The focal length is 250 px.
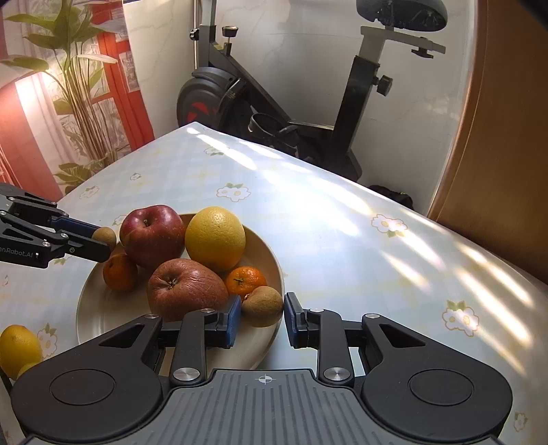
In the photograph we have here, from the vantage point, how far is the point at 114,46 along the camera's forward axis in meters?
0.518

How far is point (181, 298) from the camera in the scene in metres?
0.159

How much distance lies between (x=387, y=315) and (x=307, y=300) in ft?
0.245

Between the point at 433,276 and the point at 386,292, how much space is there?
62 mm

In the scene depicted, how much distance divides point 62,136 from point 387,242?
2.768 ft

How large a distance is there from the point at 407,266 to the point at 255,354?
175 millimetres

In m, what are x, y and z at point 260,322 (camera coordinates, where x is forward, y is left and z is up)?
(0.136, 0.001, -0.046)

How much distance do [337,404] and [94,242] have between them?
21.6 cm

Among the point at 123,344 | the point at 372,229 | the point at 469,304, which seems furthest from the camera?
the point at 372,229

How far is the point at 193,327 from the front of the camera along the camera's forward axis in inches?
3.36

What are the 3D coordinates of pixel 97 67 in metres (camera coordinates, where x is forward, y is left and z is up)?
(0.513, 0.496, 0.516)

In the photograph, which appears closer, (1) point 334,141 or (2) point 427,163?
(1) point 334,141

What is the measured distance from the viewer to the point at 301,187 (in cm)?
33.4

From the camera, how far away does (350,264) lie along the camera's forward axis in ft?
0.794

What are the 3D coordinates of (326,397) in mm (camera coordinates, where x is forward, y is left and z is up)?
(48, -14, -35)

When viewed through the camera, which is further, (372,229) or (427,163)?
(427,163)

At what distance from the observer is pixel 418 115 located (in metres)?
0.690

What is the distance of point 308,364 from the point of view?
18.0cm

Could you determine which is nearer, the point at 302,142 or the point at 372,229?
the point at 372,229

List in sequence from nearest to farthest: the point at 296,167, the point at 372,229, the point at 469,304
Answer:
1. the point at 469,304
2. the point at 372,229
3. the point at 296,167

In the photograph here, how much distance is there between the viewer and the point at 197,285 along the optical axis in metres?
0.166

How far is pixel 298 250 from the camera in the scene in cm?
25.9

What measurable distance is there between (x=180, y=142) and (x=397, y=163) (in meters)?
0.800
